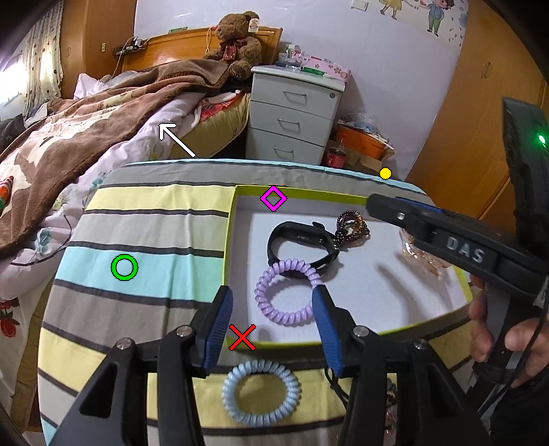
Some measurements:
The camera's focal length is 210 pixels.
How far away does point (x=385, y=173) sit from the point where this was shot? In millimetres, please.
Approximately 1270 millimetres.
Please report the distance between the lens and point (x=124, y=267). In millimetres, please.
Looks like 161 millimetres.
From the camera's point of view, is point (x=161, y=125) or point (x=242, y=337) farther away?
Looks like point (x=161, y=125).
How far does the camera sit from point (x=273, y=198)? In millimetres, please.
Around 220 millimetres.
